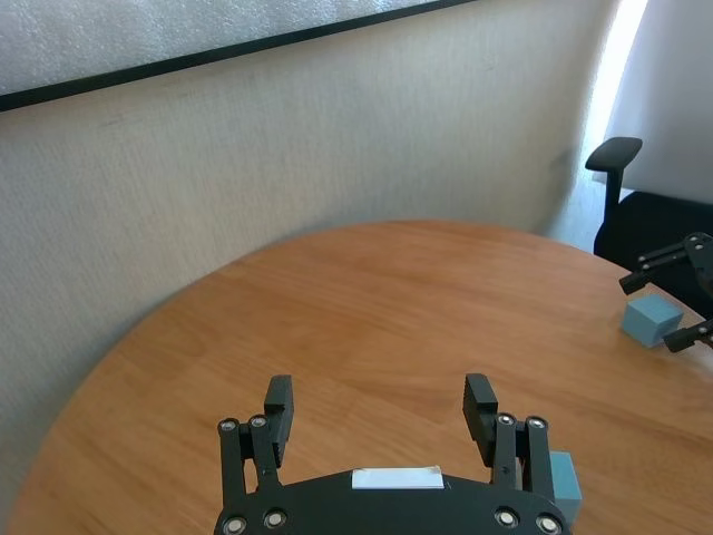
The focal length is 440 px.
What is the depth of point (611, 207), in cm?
122.3
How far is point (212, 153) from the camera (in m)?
0.505
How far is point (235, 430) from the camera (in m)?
0.144
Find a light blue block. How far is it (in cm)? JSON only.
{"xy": [652, 317], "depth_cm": 36.5}
